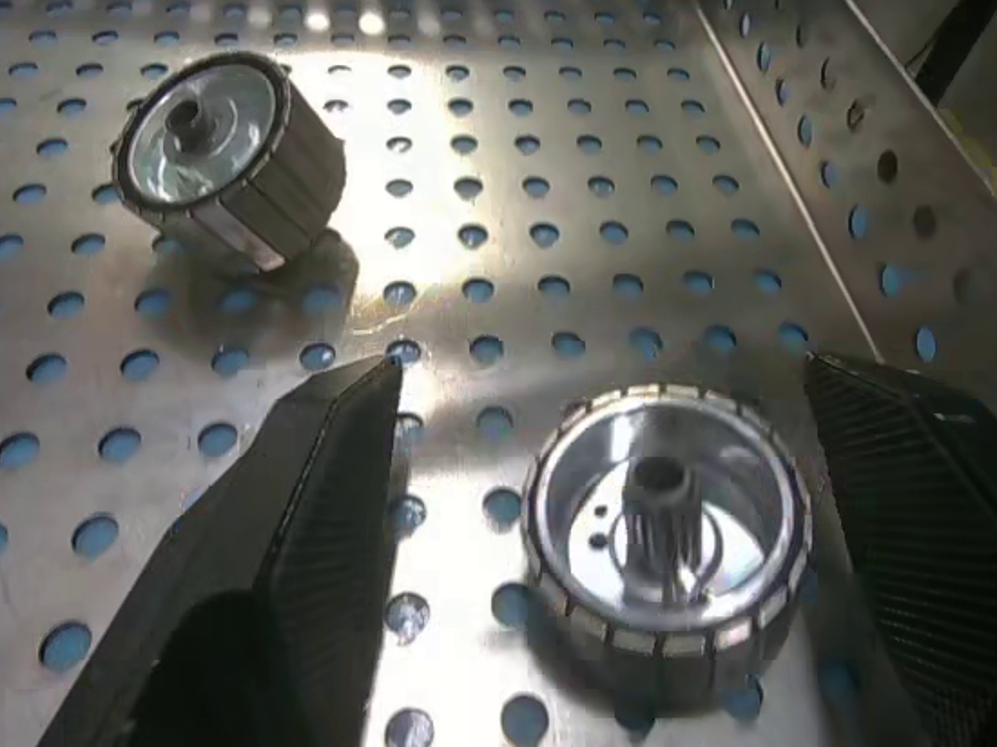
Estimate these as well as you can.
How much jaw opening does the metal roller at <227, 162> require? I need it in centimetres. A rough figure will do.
4

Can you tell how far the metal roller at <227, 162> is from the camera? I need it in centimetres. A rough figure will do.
12

